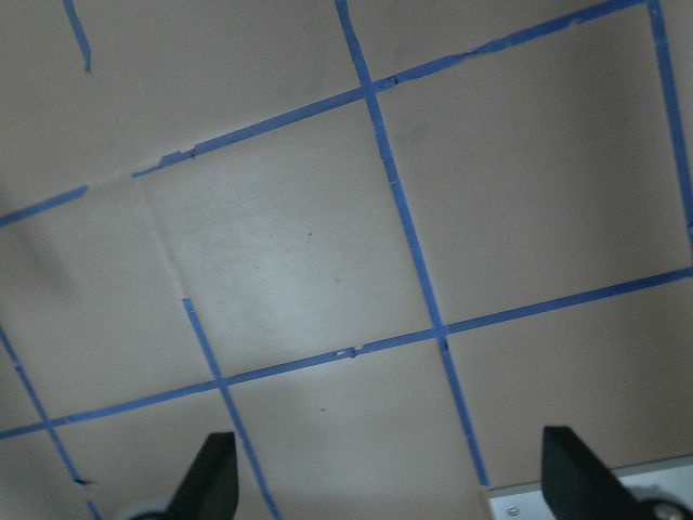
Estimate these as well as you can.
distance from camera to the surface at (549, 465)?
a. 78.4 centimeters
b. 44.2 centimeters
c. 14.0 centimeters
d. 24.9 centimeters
c
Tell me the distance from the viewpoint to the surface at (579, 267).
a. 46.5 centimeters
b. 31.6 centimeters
a
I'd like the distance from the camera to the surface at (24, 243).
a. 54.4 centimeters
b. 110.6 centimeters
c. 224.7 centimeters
a
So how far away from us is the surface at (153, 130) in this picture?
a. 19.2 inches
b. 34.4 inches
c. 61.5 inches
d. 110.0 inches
a
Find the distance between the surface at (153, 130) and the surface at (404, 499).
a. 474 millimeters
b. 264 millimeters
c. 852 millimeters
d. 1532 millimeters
a
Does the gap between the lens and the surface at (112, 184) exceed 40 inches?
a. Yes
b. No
b
